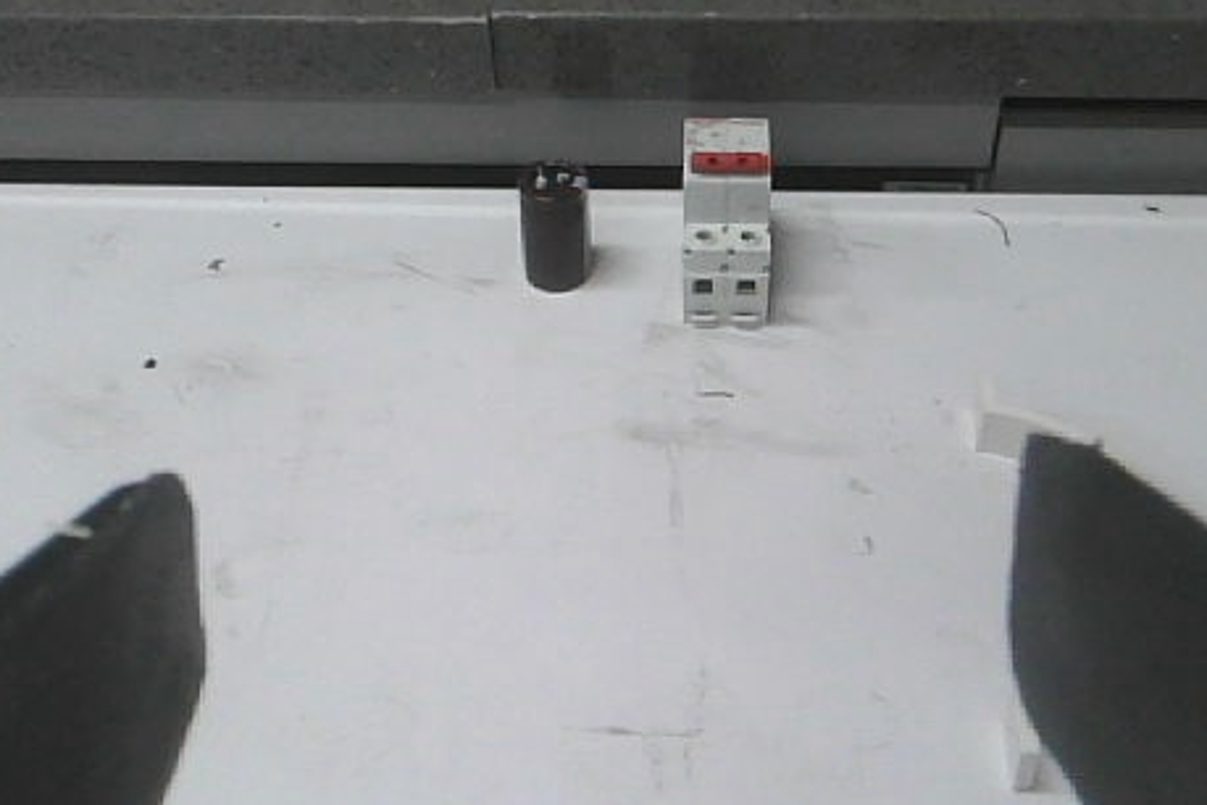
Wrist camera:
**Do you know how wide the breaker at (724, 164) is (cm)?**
Looks like 3.5 cm.

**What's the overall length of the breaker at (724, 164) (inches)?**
Maybe 3.3 in.

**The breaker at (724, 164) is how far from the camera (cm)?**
Depth: 52.1 cm.

